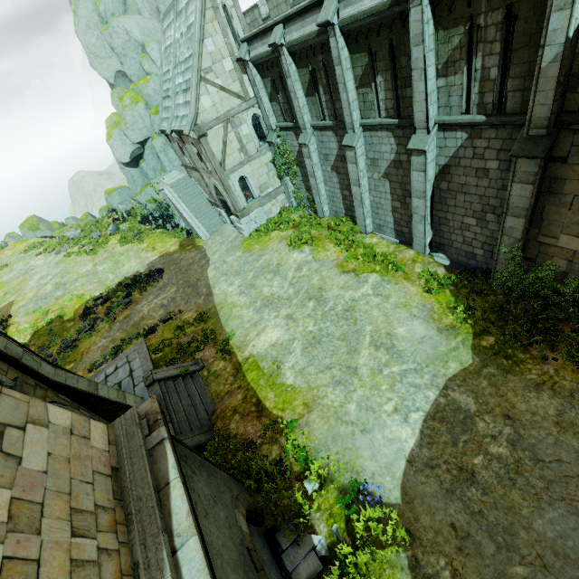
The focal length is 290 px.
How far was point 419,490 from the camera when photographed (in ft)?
25.2

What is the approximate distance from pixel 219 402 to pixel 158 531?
25.6 ft

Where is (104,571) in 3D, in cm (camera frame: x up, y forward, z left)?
(-332, 341, 218)

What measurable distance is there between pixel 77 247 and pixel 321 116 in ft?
94.0

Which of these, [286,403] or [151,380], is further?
[151,380]

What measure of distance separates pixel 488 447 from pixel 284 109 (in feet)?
60.2

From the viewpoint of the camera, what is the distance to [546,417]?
26.1ft

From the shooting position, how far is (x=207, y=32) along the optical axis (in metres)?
15.3

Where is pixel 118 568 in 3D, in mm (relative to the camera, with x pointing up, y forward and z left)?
(-3448, 3576, 2118)

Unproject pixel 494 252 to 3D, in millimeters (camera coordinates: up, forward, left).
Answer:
(1421, 11227, -7946)

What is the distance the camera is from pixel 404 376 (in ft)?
32.0

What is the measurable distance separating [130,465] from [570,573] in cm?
905

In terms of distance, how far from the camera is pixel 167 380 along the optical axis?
41.7 ft

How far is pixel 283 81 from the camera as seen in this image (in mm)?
15562

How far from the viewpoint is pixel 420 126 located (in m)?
10.5

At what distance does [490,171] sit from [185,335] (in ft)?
49.8

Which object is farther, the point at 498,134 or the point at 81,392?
the point at 81,392

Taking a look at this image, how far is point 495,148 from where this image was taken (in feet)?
30.6

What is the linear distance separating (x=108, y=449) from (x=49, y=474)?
128cm

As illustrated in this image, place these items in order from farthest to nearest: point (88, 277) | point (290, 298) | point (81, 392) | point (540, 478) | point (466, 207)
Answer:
point (88, 277) → point (290, 298) → point (466, 207) → point (81, 392) → point (540, 478)

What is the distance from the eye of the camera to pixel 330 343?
11.6 meters

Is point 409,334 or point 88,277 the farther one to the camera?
point 88,277

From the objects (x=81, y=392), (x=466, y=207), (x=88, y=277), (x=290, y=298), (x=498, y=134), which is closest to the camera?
(x=498, y=134)
